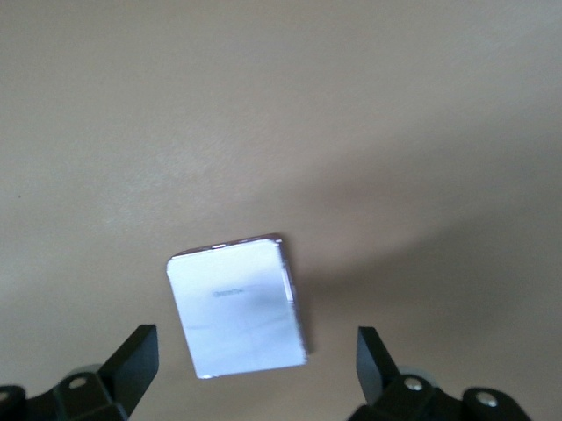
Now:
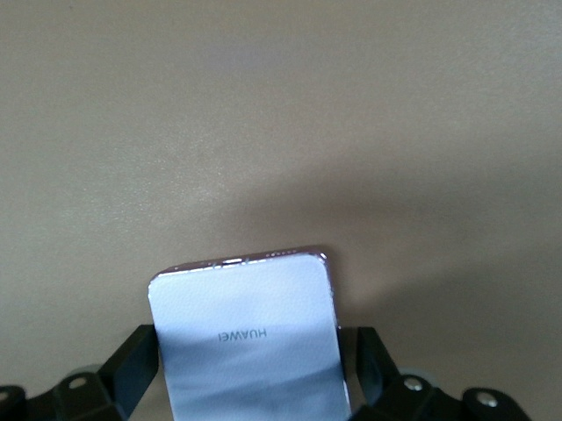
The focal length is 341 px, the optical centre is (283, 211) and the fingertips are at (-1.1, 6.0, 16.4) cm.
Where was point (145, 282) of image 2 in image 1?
[164, 263]
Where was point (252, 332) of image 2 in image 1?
[234, 291]
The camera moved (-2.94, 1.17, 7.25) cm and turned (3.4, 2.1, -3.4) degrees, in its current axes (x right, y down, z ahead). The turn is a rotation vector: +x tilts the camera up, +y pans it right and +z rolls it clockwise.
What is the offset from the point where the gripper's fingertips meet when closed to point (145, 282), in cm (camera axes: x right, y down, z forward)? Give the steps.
Match in image 1: (164, 263)
Lens distortion: small
With the camera's turn undone = (164, 263) rotated by (-3.4, -2.1, 3.4) degrees = (145, 277)
Parallax in y = 277 - 282 = -5 px, too small to triangulate
Depth ≈ 15.6 cm
Right of the camera = (x - centre x) × depth / focal length = (145 - 283) × 15.6 / 341 = -6.3 cm
Down from the camera = (y - centre y) × depth / focal length = (282 - 211) × 15.6 / 341 = 3.2 cm
From the fingertips = (right, down, depth) - fingertips = (-6.3, 3.2, 15.6) - (-1.1, 6.0, 16.4) = (-5.2, -2.8, -0.8) cm
Between the fingers? no
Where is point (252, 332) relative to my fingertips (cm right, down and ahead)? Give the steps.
Match in image 1: (234, 291)
Lens distortion: small
With the camera's turn undone = (234, 291) rotated by (-3.4, -2.1, 3.4) degrees = (215, 310)
Parallax in x = 215 - 252 = -37 px
Pixels from centre = 215 - 283 = -68 px
Depth = (focal length × move right - pixels from centre × move ahead) / parallax = (341 × (-2.94) - (-68) × 7.25) / (-37) = (-1002.54 - (-493)) / (-37) = -509.54 / (-37) = 13.8 cm
Right of the camera = (x - centre x) × depth / focal length = (252 - 283) × 13.8 / 341 = -1.3 cm
Down from the camera = (y - centre y) × depth / focal length = (332 - 211) × 13.8 / 341 = 4.9 cm
From the fingertips = (right, down, depth) - fingertips = (-1.3, 4.9, 13.8) - (-1.1, 6.0, 16.4) = (-0.2, -1.1, -2.6) cm
Between the fingers? maybe
